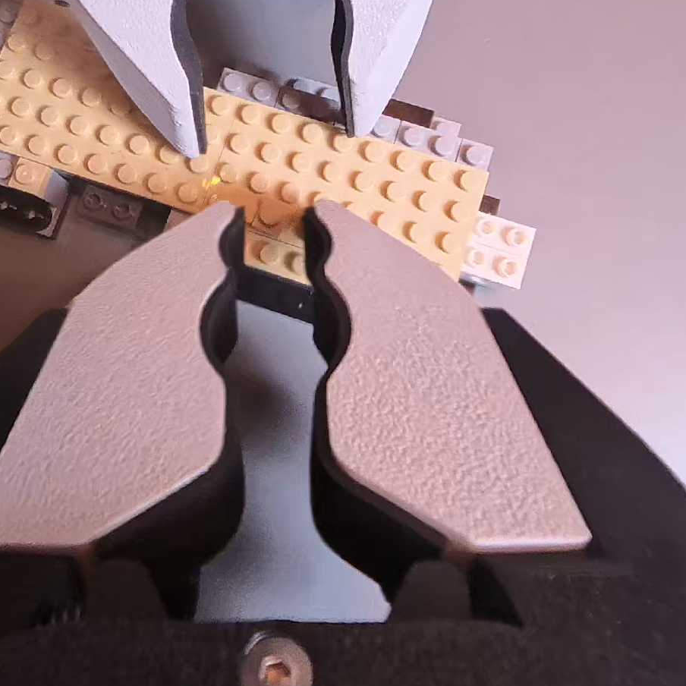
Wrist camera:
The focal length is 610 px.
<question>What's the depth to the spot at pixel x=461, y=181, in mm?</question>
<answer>147</answer>
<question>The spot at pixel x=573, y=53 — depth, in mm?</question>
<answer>172</answer>
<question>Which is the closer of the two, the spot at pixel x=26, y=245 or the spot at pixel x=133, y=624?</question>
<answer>spot at pixel x=133, y=624</answer>
